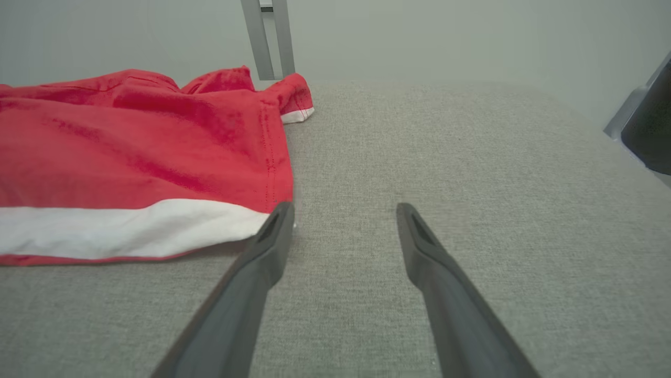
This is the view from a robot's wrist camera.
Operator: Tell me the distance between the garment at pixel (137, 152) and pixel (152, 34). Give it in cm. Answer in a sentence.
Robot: Between the garment at pixel (137, 152) and pixel (152, 34), the distance is 58.8 centimeters.
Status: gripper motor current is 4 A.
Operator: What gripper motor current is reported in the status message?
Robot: 4 A
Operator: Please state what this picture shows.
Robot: The picture shows a red and white piece of fabric lying on a grey textured surface, with two dark gripper fingers in the foreground.
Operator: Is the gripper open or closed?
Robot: The gripper is open.
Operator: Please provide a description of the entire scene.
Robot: A red cloth item with a white band lies on the left side of a grey, textured surface, and two dark gripper fingers extend into view from the bottom. Behind the surface is a pale, plain background with grey metal strips near the top. Part of a dark object is visible at the right edge.
